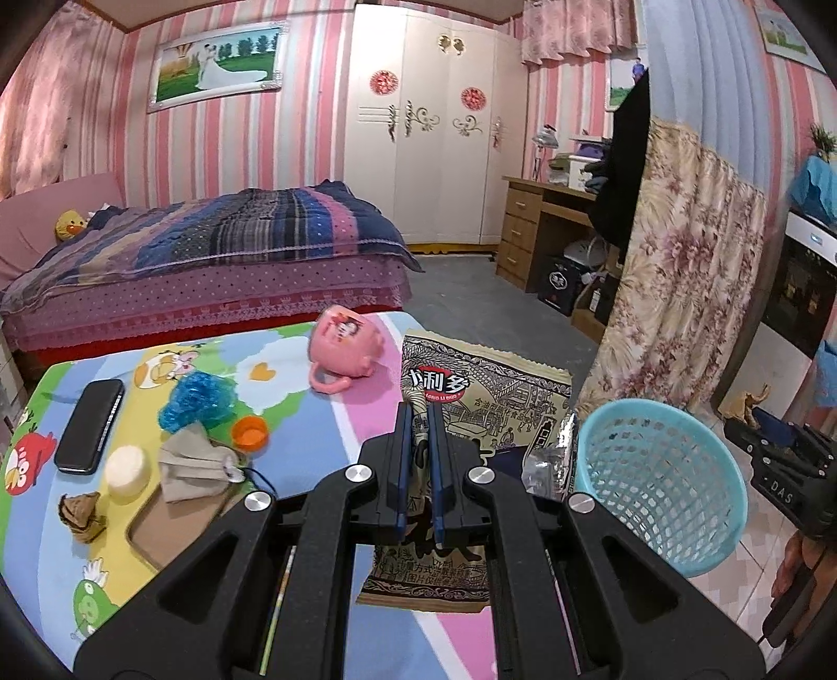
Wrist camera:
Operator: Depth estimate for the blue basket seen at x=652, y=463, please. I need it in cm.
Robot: approximately 34.9 cm
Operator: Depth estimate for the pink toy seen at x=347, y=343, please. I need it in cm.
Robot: approximately 35.0 cm
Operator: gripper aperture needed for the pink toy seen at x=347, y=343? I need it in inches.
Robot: approximately 3.1 in
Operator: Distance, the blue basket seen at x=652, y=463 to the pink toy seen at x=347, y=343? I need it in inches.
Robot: approximately 17.9 in
